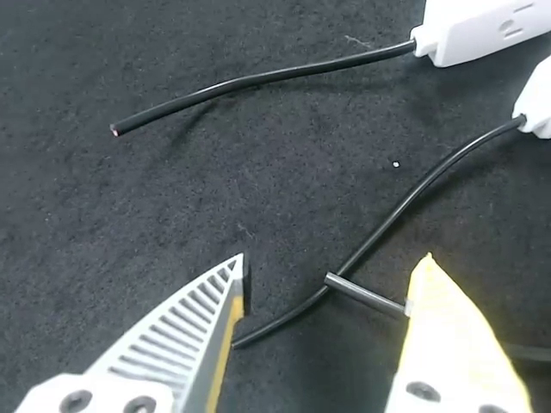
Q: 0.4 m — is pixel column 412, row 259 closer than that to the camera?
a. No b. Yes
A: b
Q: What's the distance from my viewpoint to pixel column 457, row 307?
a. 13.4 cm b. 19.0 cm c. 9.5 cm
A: c
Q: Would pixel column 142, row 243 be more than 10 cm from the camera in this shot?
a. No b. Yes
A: b
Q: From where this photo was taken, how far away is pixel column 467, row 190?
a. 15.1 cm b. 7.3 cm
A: a
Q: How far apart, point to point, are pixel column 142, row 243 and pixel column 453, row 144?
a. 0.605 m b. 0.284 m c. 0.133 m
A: c
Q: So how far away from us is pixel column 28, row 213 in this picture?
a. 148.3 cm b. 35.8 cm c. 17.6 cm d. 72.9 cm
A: c
